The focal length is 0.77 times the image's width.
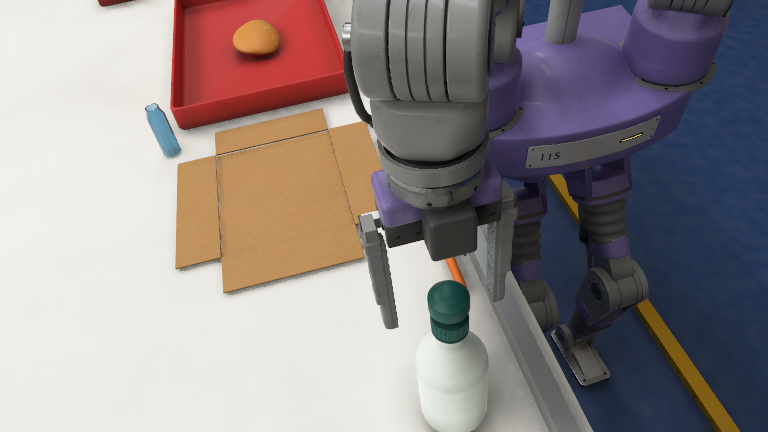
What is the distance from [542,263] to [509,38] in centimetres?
112.1

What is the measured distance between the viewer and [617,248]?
120.4 centimetres

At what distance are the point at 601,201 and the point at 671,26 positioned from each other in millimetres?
359

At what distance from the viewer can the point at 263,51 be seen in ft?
3.611

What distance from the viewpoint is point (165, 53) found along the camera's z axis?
1184mm

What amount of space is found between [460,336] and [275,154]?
20.61 inches

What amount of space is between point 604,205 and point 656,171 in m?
1.025

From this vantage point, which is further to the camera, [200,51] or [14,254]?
[200,51]

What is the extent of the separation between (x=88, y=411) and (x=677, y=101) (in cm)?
97.3

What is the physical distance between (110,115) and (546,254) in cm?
131.8

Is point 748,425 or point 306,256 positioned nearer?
point 306,256

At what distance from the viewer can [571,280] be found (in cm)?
178.0

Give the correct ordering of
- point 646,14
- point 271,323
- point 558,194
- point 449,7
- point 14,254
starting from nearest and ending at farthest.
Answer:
point 449,7
point 271,323
point 14,254
point 646,14
point 558,194

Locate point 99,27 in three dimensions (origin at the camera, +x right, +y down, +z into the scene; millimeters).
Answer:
(-624, -413, 1299)

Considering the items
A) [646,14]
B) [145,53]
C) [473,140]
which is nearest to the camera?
[473,140]

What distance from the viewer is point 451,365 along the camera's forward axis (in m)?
0.506

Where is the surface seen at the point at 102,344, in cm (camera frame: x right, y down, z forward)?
(-33.3, 15.2, 70.2)

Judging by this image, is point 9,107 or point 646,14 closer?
point 646,14

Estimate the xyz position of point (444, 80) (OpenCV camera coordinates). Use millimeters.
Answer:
(31, -69, 301)

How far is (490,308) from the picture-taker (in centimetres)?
67.8

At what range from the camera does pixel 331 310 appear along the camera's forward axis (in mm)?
700

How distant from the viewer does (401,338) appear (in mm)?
663

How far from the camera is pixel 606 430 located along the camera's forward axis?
1.456 metres
